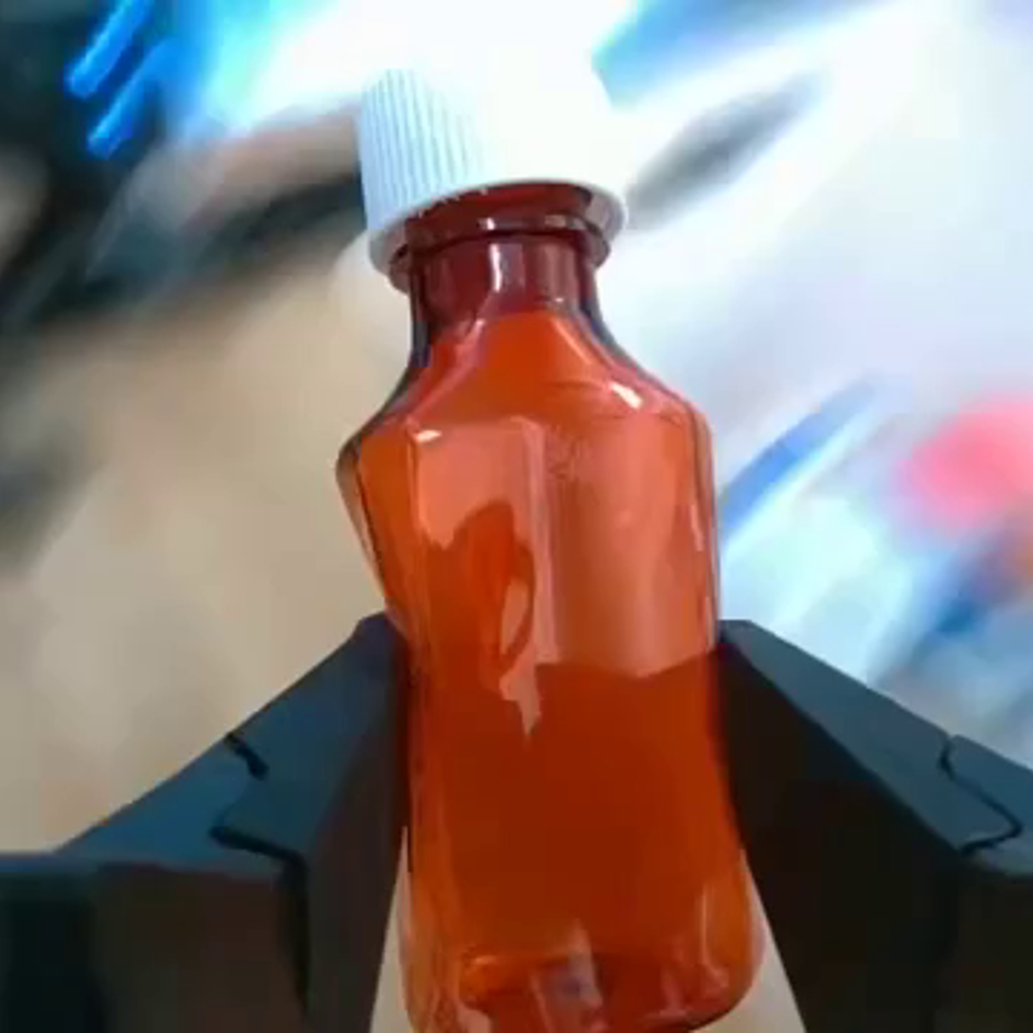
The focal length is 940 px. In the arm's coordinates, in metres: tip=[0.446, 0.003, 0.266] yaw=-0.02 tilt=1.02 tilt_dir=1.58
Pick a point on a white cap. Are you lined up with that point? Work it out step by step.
White cap: pixel (489, 144)
Where the gripper would land if it went straight down: (588, 676)
Error right in the image ≈ -0.009 m
Error up in the image ≈ 0.037 m
Image right, in the arm's axes = (cos(yaw), sin(yaw)) = (cos(-0.02), sin(-0.02)) = (1.000, -0.020)
Image up, in the arm's axes = (-sin(yaw), cos(yaw)) = (0.020, 1.000)
Move = error right × image right + error up × image up = -0.009 × (1.000, -0.020) + 0.037 × (0.020, 1.000) = (-0.008, 0.037) m
Target = tip + move = (0.446, 0.003) + (-0.008, 0.037) = (0.438, 0.040) m
Length of the move = √((-0.008)² + 0.037²) = 0.038 m
Lined up (within 0.02 m)? 0.038 ≥ 0.02, so no
